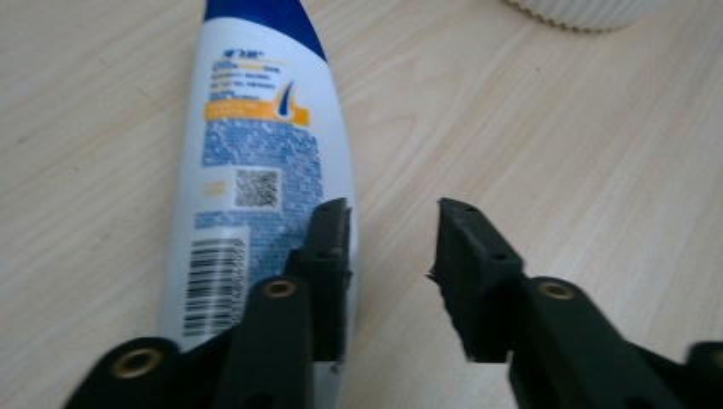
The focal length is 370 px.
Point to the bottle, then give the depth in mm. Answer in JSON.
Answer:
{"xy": [256, 171], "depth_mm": 118}

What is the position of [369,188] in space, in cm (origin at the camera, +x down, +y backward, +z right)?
(-0.7, -15.9, 0.3)

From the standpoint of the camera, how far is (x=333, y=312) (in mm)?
76

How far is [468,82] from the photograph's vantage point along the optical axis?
190mm

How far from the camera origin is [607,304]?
0.150 meters

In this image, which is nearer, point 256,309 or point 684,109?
point 256,309

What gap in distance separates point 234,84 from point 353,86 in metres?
0.068

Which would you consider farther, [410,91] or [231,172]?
[410,91]

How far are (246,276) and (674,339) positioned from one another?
0.166 m

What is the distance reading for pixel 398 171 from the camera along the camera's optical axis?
0.538 feet

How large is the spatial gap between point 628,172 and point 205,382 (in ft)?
0.653

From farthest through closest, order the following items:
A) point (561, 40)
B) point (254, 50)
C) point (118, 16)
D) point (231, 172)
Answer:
point (561, 40) → point (118, 16) → point (254, 50) → point (231, 172)

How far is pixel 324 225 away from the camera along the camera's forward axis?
8.7 cm

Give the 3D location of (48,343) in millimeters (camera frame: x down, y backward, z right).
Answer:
(46, -122, -104)

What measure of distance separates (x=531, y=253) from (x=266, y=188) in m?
0.111

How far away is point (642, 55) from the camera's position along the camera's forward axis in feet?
0.700

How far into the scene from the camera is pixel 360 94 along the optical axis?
0.179m

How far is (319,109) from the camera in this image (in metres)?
0.137
